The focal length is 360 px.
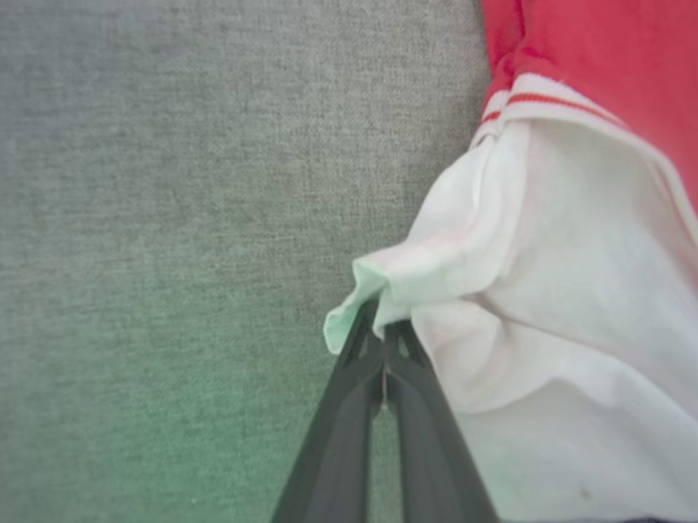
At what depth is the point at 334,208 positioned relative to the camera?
3.89 inches

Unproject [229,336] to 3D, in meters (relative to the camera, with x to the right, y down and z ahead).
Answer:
(-0.032, 0.020, 0.101)

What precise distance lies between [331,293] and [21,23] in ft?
0.340

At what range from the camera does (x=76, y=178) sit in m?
0.094

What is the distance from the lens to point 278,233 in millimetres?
99

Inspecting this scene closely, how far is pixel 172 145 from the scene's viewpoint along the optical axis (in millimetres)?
94

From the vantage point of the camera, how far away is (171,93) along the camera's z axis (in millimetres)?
93

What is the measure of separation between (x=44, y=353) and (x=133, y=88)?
0.237 feet

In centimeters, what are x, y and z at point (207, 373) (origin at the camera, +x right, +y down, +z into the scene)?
(-3.9, 3.1, 10.3)

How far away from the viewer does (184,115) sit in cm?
9.4

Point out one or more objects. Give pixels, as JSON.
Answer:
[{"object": "white sleeve", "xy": [579, 327]}]

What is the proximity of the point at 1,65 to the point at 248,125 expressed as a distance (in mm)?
62

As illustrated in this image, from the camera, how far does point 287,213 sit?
0.098 m

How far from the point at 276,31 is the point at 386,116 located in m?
0.036

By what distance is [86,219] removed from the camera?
9.5 centimetres
